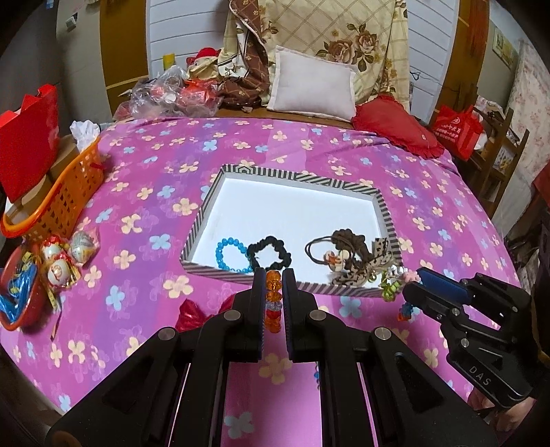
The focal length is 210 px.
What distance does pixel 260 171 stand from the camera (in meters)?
0.410

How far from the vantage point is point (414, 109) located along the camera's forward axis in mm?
976

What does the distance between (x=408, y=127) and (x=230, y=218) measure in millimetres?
799

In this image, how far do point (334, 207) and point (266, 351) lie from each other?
287mm

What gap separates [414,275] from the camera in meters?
0.141

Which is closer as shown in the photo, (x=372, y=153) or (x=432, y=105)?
(x=372, y=153)

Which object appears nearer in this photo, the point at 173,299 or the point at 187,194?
the point at 173,299

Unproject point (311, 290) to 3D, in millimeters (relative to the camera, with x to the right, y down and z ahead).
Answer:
(53, 89, 275)

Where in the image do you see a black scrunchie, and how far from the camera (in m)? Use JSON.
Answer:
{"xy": [269, 253], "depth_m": 0.322}

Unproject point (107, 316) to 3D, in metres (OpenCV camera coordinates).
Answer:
(-0.245, 0.135, 0.223)

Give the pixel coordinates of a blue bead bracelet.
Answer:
(228,256)

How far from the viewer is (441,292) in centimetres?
11.3

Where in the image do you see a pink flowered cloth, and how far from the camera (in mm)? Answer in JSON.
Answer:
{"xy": [164, 179], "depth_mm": 422}

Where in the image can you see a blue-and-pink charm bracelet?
[395, 282]

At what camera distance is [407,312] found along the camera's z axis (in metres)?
0.143

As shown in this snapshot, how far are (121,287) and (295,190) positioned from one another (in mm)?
364

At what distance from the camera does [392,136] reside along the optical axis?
0.675m

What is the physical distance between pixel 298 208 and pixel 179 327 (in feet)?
0.922

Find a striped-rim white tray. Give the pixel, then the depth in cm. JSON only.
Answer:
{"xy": [291, 175], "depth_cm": 40.9}

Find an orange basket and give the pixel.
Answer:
(58,196)

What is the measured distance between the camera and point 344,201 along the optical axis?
41.5 cm

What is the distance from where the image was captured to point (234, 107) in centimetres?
79.4

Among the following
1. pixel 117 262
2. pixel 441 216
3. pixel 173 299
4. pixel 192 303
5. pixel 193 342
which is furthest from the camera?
pixel 441 216
